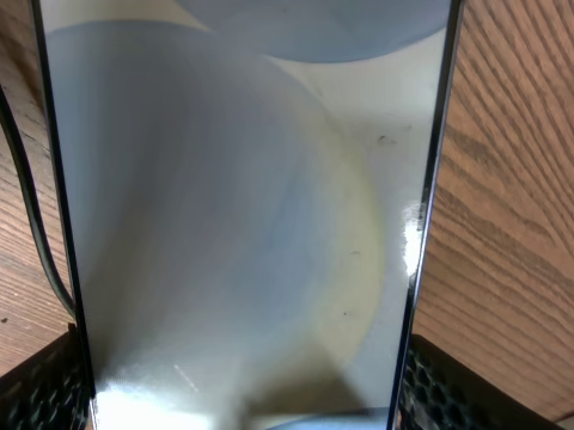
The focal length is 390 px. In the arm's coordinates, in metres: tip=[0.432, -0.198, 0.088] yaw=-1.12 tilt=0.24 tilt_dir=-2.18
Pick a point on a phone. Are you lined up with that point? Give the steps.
Phone: at (246, 112)
Spot straight below the gripper: (242, 353)
Offset right in the picture: about 0.002 m
Offset up in the picture: about 0.056 m
Picture right, in the arm's axes = (cos(yaw), sin(yaw)) = (cos(-1.12), sin(-1.12)) = (0.436, -0.900)
Picture up, in the arm's axes = (-sin(yaw), cos(yaw)) = (0.900, 0.436)
Move = offset right * picture right + offset up * picture up = 0.002 * (0.436, -0.900) + 0.056 * (0.900, 0.436) = (0.051, 0.023) m
Target = tip + move = (0.432, -0.198) + (0.051, 0.023) = (0.483, -0.175) m
Length of the move = sqrt(0.051^2 + 0.023^2) = 0.056 m
Lined up (within 0.02 m)? 0.056 >= 0.02, so no
